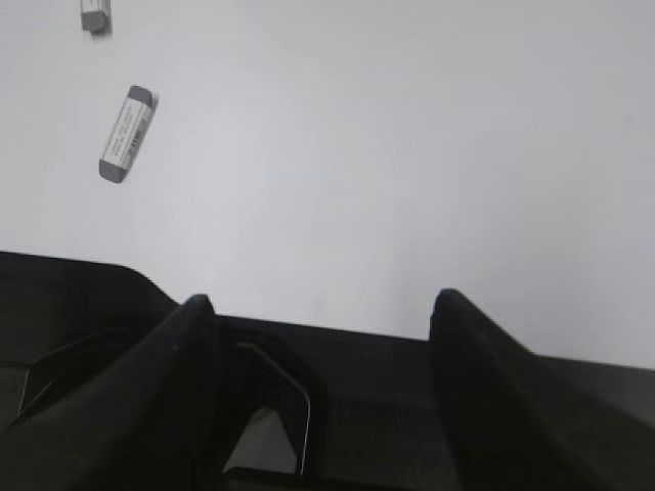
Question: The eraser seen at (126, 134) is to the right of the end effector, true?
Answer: no

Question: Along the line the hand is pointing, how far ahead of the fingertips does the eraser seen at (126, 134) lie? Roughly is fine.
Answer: The gripper's remaining advance to be level with the eraser seen at (126, 134) is 0.24m.

